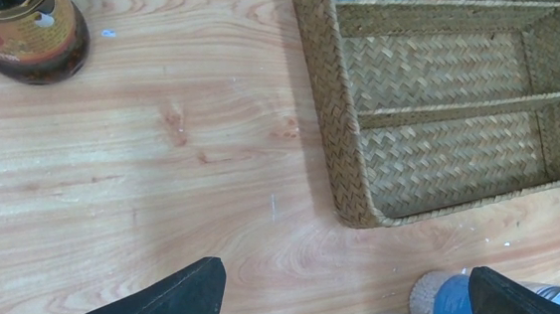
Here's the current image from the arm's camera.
Projected onto the approach axis, the distance from the fingertips to the woven tray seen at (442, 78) comes to 11.5in.
The sideways correction needed to align the end effector with the woven tray is 3.5in to the right.
Along where the gripper points, the separation between its tips and the red-lidded jar is 4.5in.
